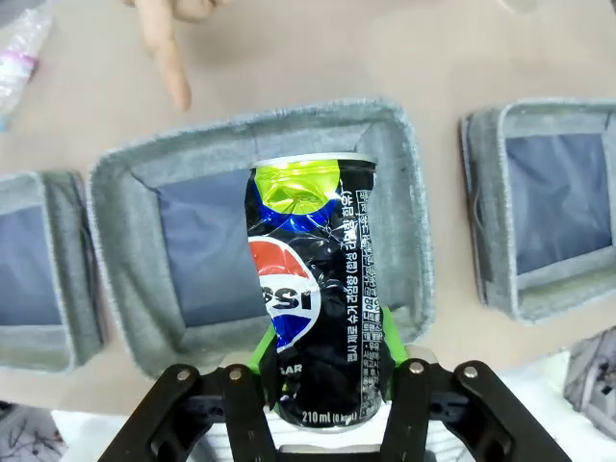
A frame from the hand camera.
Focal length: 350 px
the spot at pixel (x=262, y=195) depth estimate = 11.7 centimeters
estimated depth of the dark blue Pepsi can at (x=314, y=289) = 11.8 centimeters
distance from camera to the spot at pixel (x=48, y=68) = 32.4 centimeters
camera-to-spot at pixel (x=418, y=58) distance = 34.1 centimeters
nearer to lens (the spot at pixel (x=246, y=143) / the spot at pixel (x=293, y=325)) = The spot at pixel (x=293, y=325)
line length the spot at pixel (x=293, y=325) to the dark blue Pepsi can at (x=314, y=289) = 1.6 centimeters
true distance the spot at pixel (x=262, y=195) to the spot at pixel (x=246, y=143) = 23.2 centimeters
depth at the spot at pixel (x=123, y=188) = 31.3 centimeters
